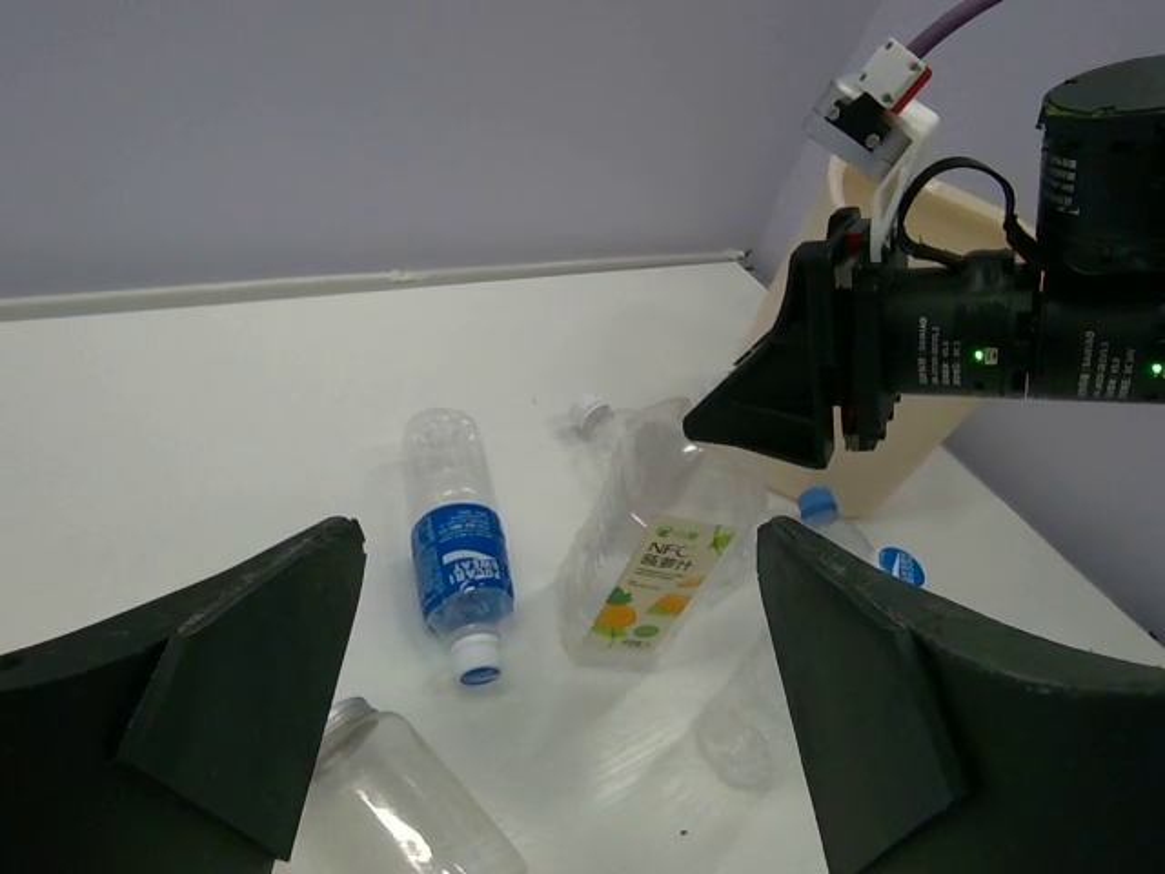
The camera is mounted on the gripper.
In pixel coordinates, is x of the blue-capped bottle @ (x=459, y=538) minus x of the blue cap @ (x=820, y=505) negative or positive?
negative
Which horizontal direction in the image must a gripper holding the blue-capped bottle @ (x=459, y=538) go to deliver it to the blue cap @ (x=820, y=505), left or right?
right
